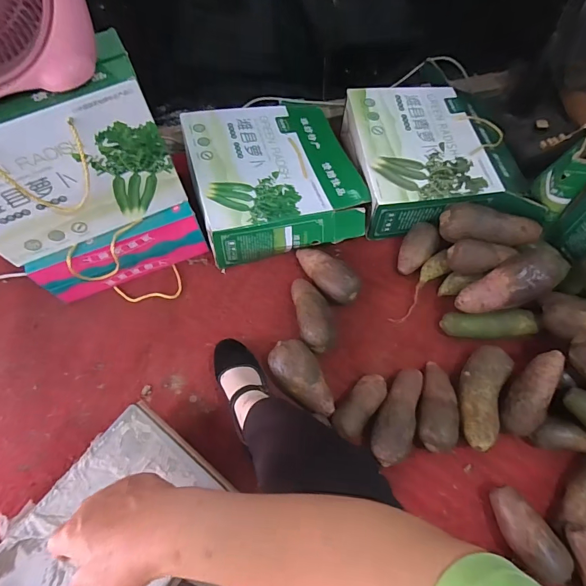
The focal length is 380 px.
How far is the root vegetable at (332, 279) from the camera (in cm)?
82.3
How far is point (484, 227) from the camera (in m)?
0.750
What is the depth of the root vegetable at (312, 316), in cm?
78.3
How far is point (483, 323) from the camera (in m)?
0.744
